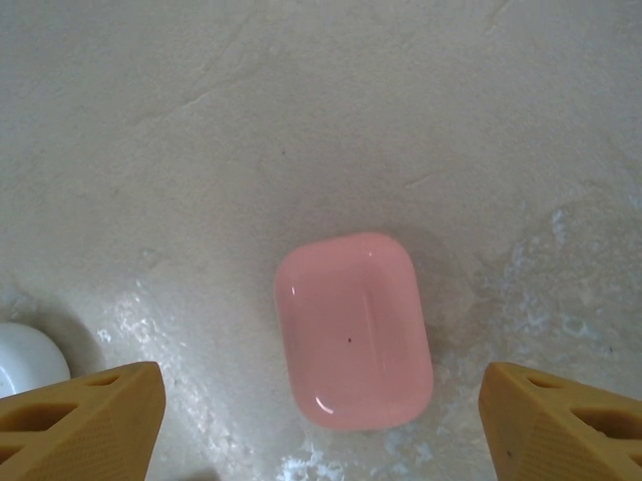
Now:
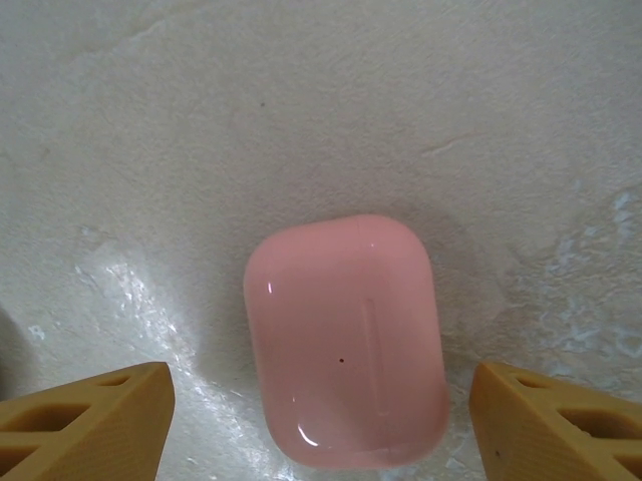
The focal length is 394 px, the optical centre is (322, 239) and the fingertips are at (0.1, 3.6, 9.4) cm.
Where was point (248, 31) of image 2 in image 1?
[271, 99]
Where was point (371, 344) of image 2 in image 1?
[371, 327]
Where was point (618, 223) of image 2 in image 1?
[556, 233]
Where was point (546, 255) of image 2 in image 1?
[504, 259]
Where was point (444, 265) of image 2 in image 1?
[427, 269]
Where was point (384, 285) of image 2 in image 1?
[379, 282]
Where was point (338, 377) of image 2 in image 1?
[347, 354]
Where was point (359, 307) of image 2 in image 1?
[362, 300]
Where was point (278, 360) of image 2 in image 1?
[301, 342]
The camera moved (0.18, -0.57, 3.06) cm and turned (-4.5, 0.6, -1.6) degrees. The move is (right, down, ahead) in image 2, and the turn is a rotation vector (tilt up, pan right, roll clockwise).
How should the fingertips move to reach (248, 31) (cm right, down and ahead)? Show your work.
In image 1: (271, 99)
Lens distortion: small
With the camera's turn undone = (271, 99) rotated by (4.5, -0.6, 1.6) degrees = (270, 61)
Shift in y = 61 - 31 = 30 px
Pixels from centre = 61 - 239 = -178 px
Depth = (focal length * move down - pixels from centre * move ahead) / shift = (394 * (-0.57) - (-178) * 3.06) / 30 = (-224.58 - (-544.68)) / 30 = 320.1 / 30 = 10.7 cm
Right of the camera = (x - centre x) * depth / focal length = (248 - 322) * 10.7 / 394 = -2.0 cm
Down from the camera = (y - centre y) * depth / focal length = (31 - 239) * 10.7 / 394 = -5.6 cm
Offset = (right, down, depth) - fingertips = (-2.0, -5.6, 10.7) - (0.1, 3.6, 9.4) = (-2.1, -9.2, 1.3) cm
Between the fingers? no
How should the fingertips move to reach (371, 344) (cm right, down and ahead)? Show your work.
In image 1: (371, 327)
Lens distortion: small
With the camera's turn undone = (371, 327) rotated by (4.5, -0.6, 1.6) degrees = (364, 296)
Shift in y = 296 - 344 = -48 px
Pixels from centre = 296 - 239 = 57 px
Depth = (focal length * move down - pixels from centre * move ahead) / shift = (394 * (-0.57) - 57 * 3.06) / (-48) = (-224.58 - 174.42) / (-48) = -399 / (-48) = 8.3 cm
Right of the camera = (x - centre x) * depth / focal length = (371 - 322) * 8.3 / 394 = 1.0 cm
Down from the camera = (y - centre y) * depth / focal length = (344 - 239) * 8.3 / 394 = 2.2 cm
Offset = (right, down, depth) - fingertips = (1.0, 2.2, 8.3) - (0.1, 3.6, 9.4) = (0.9, -1.4, -1.1) cm
Between the fingers? maybe
